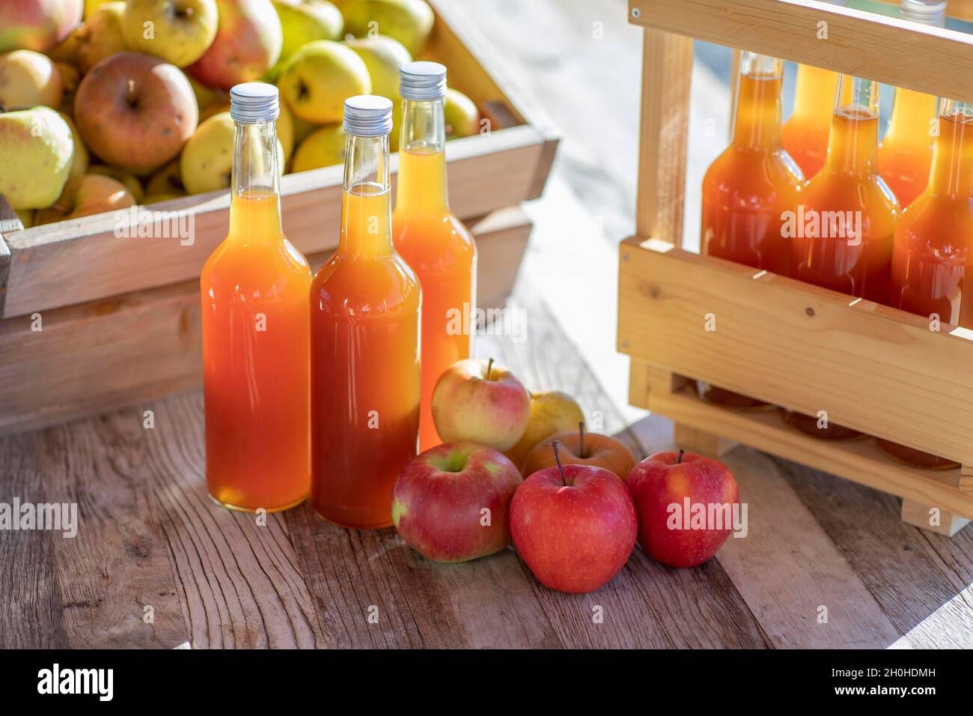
How wide is the glass bottle of apple juice seen at [363, 340] from the gripper's point of view? Measure in m. Answer: roughly 0.07 metres
Can the hand, opened 0.11 metres, get around the red apple seen at [574, 526]? Answer: yes
For the wooden crate slat seen at [662, 133], is its width over 0.063 metres? Answer: no
What's your best estimate of how long the glass bottle of apple juice seen at [363, 340] is? Measure in m. Answer: Somewhere around 0.28 metres.
distance camera the pile of apples seen at [547, 485]
Measure in m. Answer: Around 1.19 metres.
